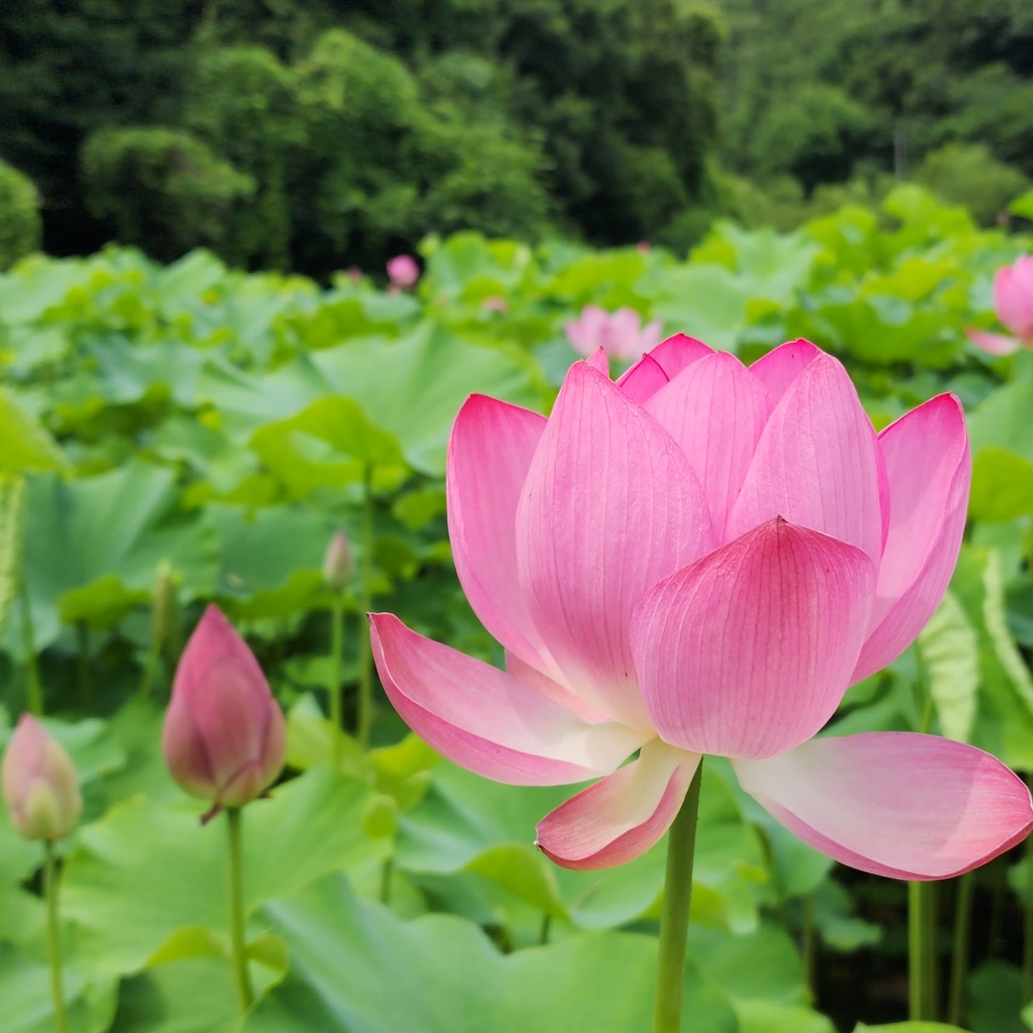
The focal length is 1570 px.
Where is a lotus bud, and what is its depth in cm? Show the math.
Position in the image: (222, 720)
Opposite edges: (212, 606), (231, 807)
Size in pixels = √((231 - 212)² + (807 - 606)²) = 202 px
Real size ≈ 9.6 cm
Depth = focal length × real size / size in pixels = 1570 × 9.6 / 202 = 74.6 cm
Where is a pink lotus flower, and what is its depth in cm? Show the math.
Position in the image: (707, 608)
Opposite edges: (450, 504), (1029, 795)
Size in pixels = √((1029 - 450)² + (795 - 504)²) = 648 px
Real size ≈ 18.6 cm
Depth = focal length × real size / size in pixels = 1570 × 18.6 / 648 = 45.1 cm
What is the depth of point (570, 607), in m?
0.46
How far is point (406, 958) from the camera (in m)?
0.80
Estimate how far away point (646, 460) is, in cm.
44.5
